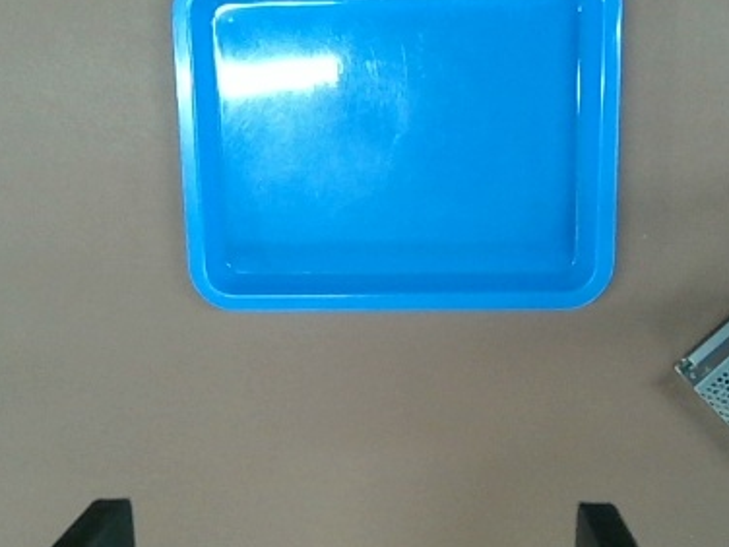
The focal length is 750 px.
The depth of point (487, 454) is 25.3 inches.
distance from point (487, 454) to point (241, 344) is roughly 9.0 inches
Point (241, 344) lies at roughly 25.1 inches from the camera.
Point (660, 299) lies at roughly 23.8 inches from the camera.
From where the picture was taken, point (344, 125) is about 23.5 inches away.
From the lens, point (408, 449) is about 25.4 inches away.
